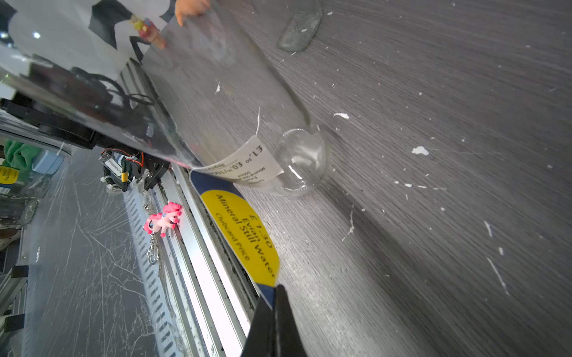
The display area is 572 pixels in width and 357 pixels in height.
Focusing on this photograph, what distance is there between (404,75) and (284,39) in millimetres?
161

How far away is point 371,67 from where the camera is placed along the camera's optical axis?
19.9cm

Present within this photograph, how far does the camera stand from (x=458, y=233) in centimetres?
13.8

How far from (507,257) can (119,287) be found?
0.432 meters

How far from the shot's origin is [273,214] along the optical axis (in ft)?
0.689

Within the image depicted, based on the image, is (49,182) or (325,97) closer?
(325,97)

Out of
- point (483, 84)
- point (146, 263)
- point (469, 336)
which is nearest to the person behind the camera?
point (469, 336)

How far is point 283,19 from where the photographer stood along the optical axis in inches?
10.94

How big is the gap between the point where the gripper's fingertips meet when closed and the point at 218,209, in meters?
0.047

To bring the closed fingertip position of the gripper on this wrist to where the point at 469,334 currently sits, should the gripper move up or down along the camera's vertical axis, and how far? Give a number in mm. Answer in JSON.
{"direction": "down", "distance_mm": 39}

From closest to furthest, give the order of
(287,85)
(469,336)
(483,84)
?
1. (469,336)
2. (483,84)
3. (287,85)

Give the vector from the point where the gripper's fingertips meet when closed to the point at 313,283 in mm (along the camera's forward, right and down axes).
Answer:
(80, 33, 34)

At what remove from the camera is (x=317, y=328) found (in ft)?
0.541

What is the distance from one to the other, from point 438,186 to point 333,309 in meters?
0.120

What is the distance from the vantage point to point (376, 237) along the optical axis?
0.161 meters

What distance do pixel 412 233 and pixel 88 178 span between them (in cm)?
61.5

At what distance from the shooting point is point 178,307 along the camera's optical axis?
0.240m

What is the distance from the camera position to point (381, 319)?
0.480ft

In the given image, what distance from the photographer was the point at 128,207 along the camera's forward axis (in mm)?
345

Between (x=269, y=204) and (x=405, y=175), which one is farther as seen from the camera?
(x=269, y=204)

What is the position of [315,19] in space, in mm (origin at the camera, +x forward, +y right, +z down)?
(249, 50, -186)

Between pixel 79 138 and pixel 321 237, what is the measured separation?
34.8 cm

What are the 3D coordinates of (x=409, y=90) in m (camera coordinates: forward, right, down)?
(0.176, 0.118, -0.073)

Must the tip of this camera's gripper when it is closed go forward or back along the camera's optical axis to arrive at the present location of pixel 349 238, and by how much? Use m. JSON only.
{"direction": "forward", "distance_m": 0.074}

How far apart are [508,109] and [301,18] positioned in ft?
0.763

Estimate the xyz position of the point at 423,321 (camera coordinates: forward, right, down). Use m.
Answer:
(0.135, 0.100, 0.089)

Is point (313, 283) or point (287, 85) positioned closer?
point (313, 283)
